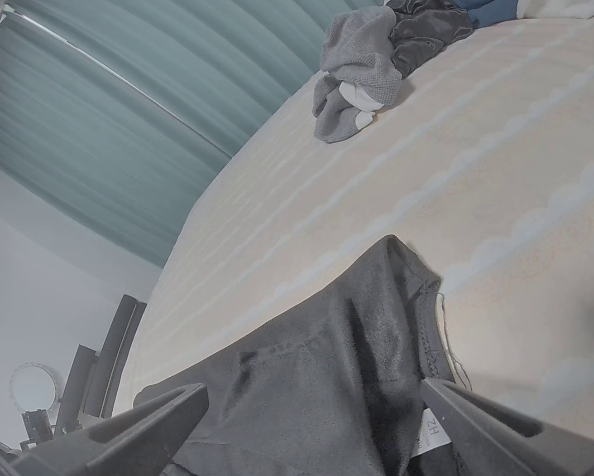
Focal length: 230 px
<question>What's the depth of the spot at pixel column 496, row 307 in this frame?
Options: 0.050 m | 0.168 m | 0.092 m</question>
<answer>0.092 m</answer>
<question>What's the distance to the spot at pixel column 159, row 316 from the camera position?
Options: 6.333 m | 0.668 m | 1.414 m | 2.992 m</question>
<answer>0.668 m</answer>
<question>distance from camera to the spot at pixel column 160, row 321?
Options: 1.361 m | 0.627 m</question>
<answer>0.627 m</answer>
